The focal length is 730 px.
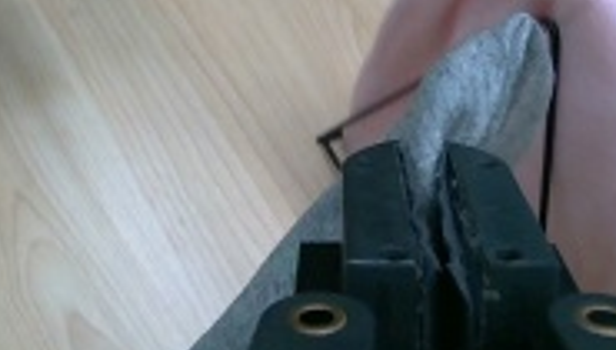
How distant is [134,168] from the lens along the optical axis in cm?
38.8

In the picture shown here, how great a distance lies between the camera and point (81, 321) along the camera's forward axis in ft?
1.105

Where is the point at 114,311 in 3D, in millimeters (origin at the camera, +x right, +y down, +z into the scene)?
(-88, 63, 341)

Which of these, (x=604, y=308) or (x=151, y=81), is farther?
(x=151, y=81)

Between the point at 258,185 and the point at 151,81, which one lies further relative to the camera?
the point at 151,81

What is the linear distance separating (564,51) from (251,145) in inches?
8.42

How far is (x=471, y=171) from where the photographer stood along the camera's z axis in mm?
95

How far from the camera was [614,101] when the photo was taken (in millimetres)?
220

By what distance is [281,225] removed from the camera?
38.0 centimetres

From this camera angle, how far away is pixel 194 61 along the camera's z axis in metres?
0.438

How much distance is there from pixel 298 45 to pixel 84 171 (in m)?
0.155

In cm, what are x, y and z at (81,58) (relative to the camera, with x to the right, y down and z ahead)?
(-13.0, -6.8, 42.6)

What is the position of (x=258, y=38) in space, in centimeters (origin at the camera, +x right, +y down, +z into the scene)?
(-3.1, -8.6, 45.6)

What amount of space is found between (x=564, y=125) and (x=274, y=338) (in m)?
0.194

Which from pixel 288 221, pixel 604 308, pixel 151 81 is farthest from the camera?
pixel 151 81

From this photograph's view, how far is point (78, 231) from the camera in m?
0.363

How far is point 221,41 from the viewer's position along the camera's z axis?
451 mm

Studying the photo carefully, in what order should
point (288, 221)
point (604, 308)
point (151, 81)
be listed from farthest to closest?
point (151, 81) → point (288, 221) → point (604, 308)

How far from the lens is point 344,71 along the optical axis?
1.480ft

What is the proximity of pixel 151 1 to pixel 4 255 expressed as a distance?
0.619 feet

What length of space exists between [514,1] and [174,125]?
22.5 centimetres

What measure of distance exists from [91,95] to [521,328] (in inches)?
14.64
